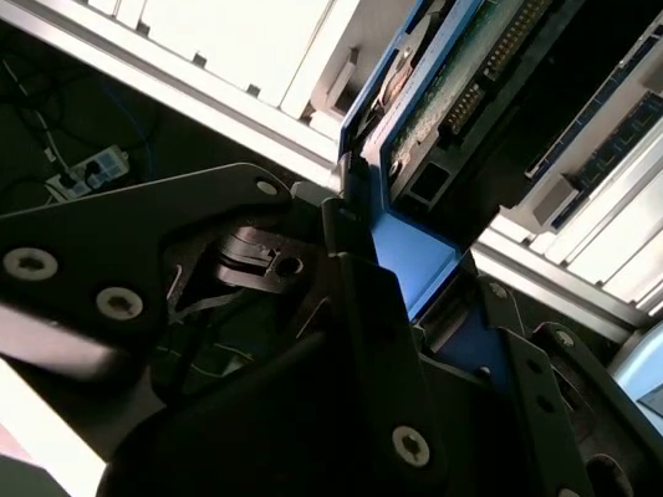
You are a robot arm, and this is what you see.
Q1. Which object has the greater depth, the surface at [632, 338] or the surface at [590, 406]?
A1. The surface at [632, 338]

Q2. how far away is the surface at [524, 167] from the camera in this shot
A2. 11.3 centimetres

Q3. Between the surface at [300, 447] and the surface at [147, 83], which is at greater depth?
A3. The surface at [147, 83]

